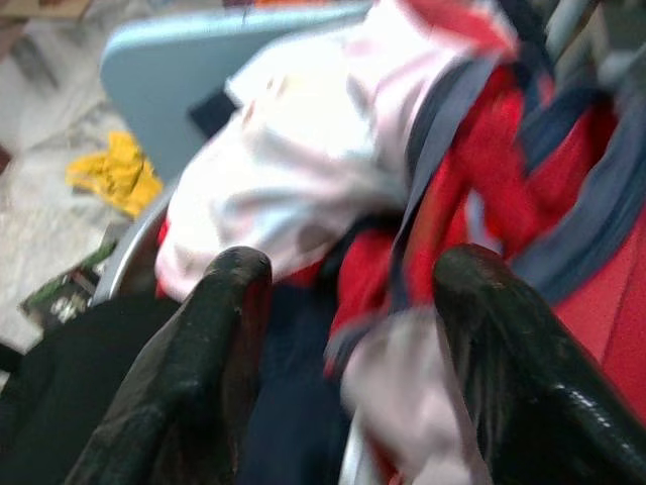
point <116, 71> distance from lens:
32.9 centimeters
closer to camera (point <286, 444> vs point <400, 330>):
point <400, 330>
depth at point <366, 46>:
23.7 centimeters
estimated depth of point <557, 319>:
6.9 centimeters
